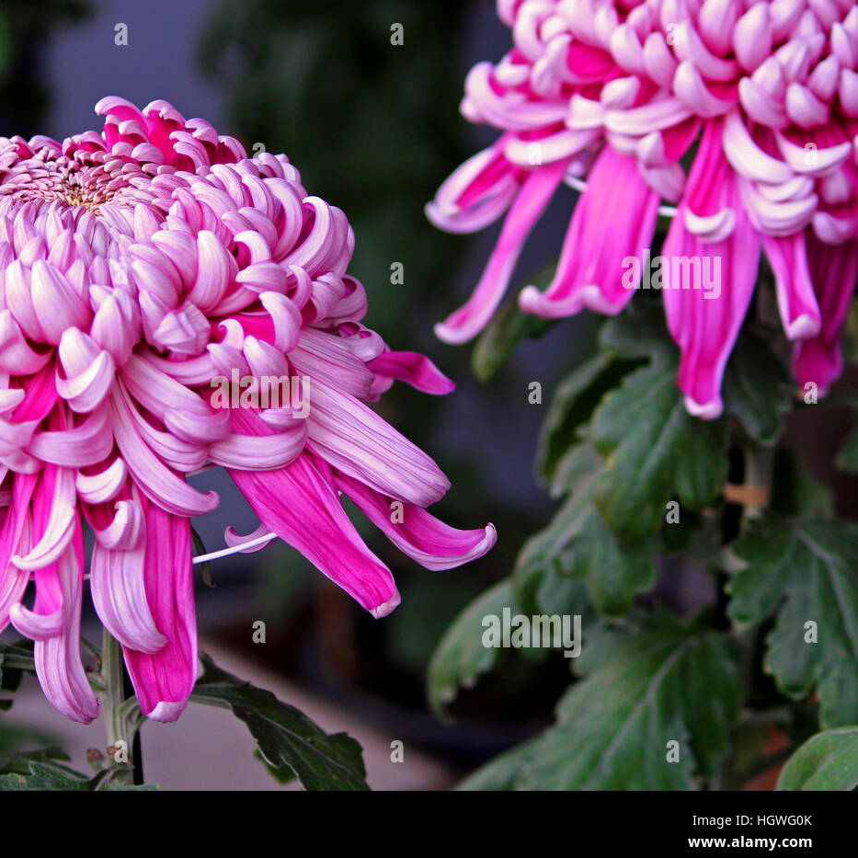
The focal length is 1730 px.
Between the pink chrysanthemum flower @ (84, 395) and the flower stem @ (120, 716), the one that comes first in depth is the pink chrysanthemum flower.
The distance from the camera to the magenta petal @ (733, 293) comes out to 38.5 cm.
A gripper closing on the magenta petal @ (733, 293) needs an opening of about 1.9 cm.
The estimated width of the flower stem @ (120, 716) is 0.7 cm.
